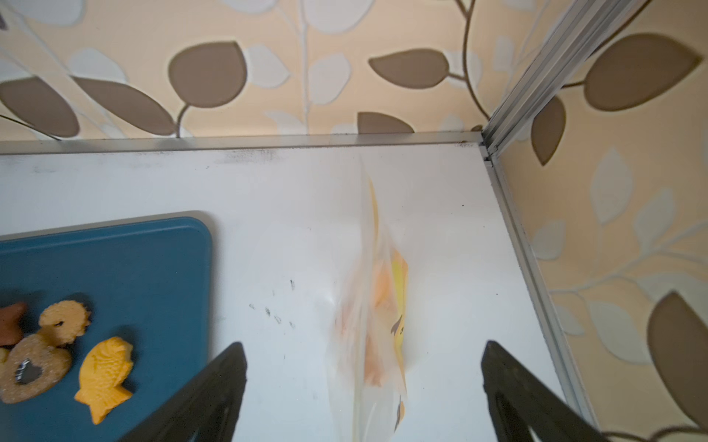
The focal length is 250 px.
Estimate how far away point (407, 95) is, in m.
0.356
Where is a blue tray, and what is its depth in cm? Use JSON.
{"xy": [136, 270], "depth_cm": 28.2}
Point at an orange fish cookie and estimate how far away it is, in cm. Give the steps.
Position in the image: (107, 365)
Edge pixels: (87, 354), (126, 400)
Span in the image = √((126 − 87)² + (400 − 354)²) = 60 px
True span ≈ 5.3 cm
Depth = focal length × true span ÷ span in the image = 250 × 5.3 ÷ 60 = 22.1 cm
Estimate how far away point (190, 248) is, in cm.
29.7
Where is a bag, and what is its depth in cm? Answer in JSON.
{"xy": [367, 375], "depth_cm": 26.5}
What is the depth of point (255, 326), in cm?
27.4
